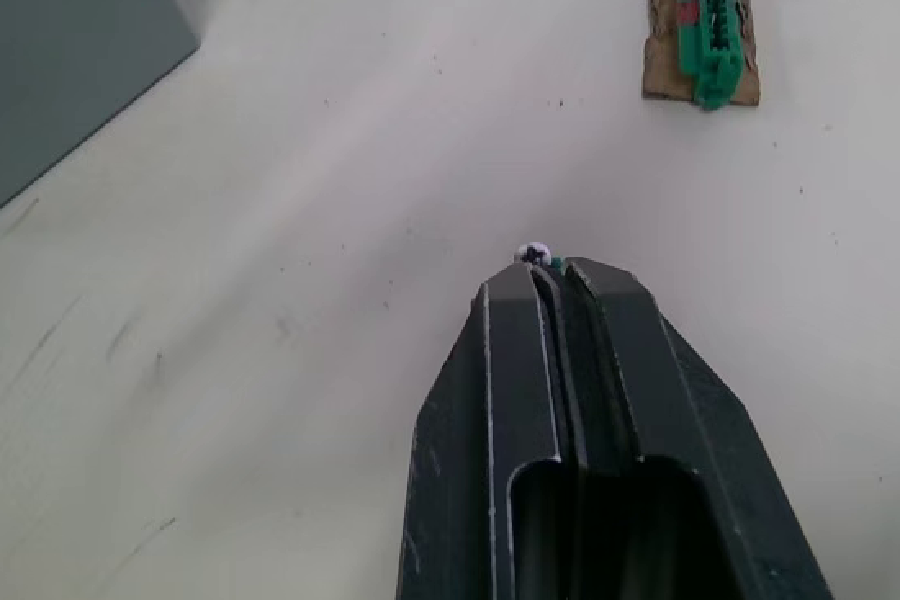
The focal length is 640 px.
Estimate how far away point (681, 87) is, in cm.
14.5
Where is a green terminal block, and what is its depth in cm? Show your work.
Pixel: (707, 22)
Endpoints: (678, 23), (739, 19)
Apparent span = √((739 - 678)² + (23 - 19)²) = 61 px
Real span ≈ 1.3 cm
Depth = focal length × real span / apparent span = 640 × 1.3 / 61 = 13.6 cm
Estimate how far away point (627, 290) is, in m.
0.077
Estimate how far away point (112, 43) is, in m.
0.149
